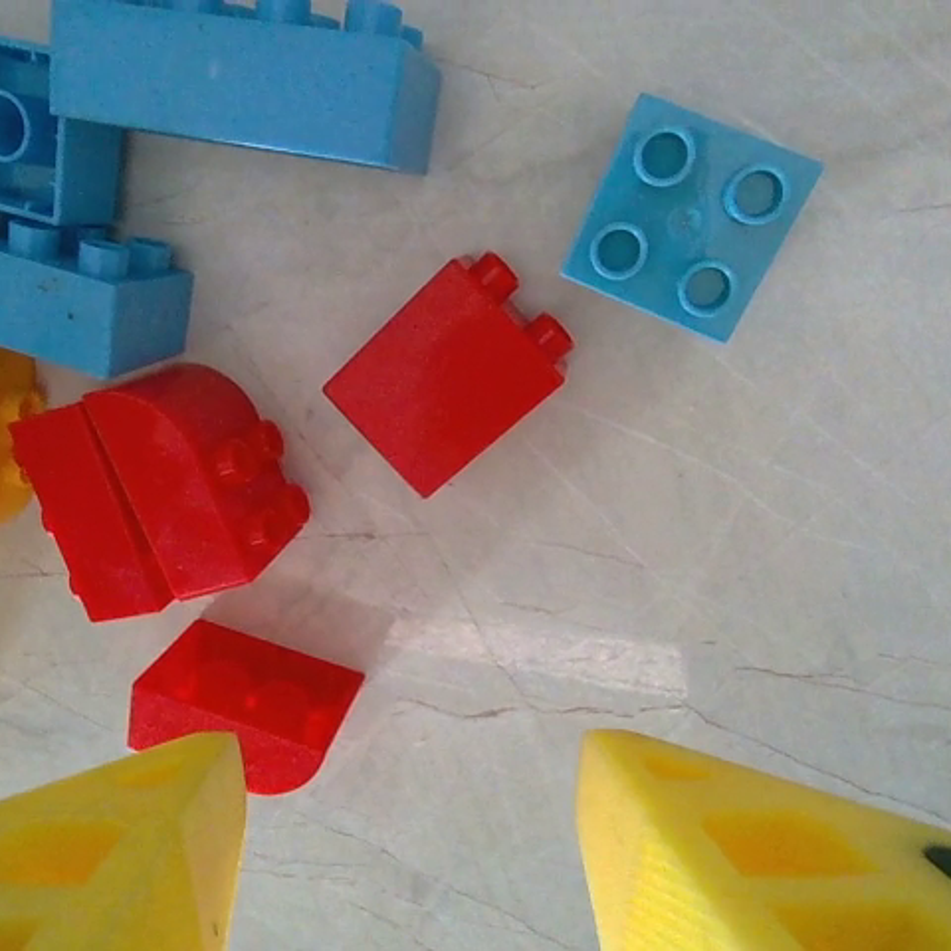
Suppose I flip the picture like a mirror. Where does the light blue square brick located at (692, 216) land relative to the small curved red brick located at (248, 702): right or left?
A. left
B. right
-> A
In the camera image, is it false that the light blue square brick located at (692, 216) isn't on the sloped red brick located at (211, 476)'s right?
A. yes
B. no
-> A
